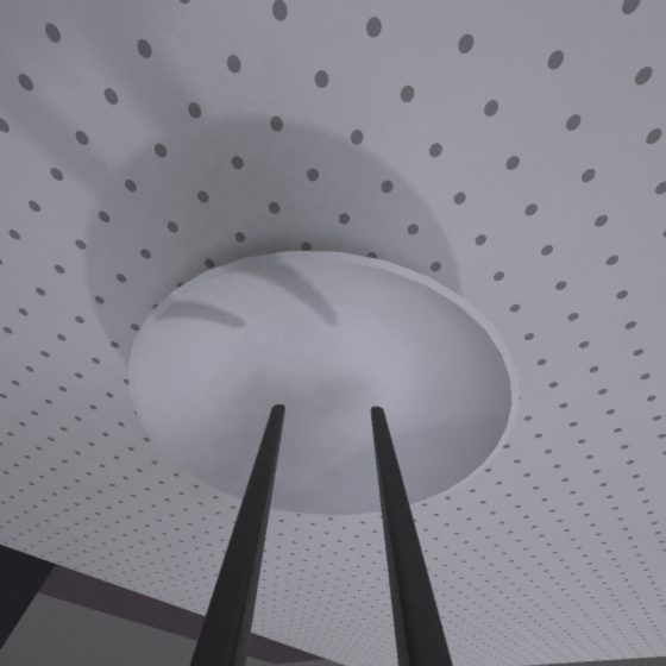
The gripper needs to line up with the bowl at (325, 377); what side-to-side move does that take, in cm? left by 0.2
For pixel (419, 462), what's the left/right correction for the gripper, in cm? right by 5.5
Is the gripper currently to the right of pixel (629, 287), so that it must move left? No
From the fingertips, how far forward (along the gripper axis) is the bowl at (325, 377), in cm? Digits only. 3.2
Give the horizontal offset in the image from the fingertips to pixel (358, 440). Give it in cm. right by 1.9
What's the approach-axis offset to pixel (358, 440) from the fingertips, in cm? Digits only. 3.1
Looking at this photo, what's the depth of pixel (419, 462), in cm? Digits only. 19.4
